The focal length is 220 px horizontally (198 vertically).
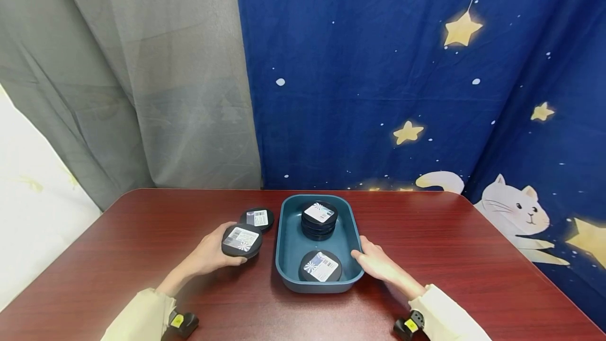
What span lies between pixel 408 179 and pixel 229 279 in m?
0.54

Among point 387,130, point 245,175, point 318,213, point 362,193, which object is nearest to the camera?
point 318,213

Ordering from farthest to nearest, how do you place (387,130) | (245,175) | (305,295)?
(245,175) > (387,130) > (305,295)

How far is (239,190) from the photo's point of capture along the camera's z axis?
2.152 ft

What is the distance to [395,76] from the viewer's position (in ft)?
1.58

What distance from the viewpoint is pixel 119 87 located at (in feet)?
1.83

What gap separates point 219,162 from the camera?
0.59m

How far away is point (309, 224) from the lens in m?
0.50

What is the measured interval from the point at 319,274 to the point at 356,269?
7.7 cm

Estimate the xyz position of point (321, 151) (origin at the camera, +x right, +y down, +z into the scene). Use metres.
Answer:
(0.033, -0.053, 0.586)

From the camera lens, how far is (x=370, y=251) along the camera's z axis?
403 mm

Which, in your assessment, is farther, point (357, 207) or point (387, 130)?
point (357, 207)

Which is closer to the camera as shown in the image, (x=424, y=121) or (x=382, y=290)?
(x=382, y=290)

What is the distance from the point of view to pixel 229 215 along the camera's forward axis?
1.783 ft

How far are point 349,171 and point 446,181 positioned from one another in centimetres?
30.1

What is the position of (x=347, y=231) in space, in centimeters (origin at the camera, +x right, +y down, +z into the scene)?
(8.9, 15.7, 51.4)

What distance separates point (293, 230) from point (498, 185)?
522mm

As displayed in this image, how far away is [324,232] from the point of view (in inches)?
19.96

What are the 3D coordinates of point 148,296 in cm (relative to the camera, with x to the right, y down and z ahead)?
(-21.8, 19.1, 30.5)

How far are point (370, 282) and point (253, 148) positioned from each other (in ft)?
1.37

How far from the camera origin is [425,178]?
26.19 inches

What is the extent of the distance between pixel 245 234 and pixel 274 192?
22.0 centimetres
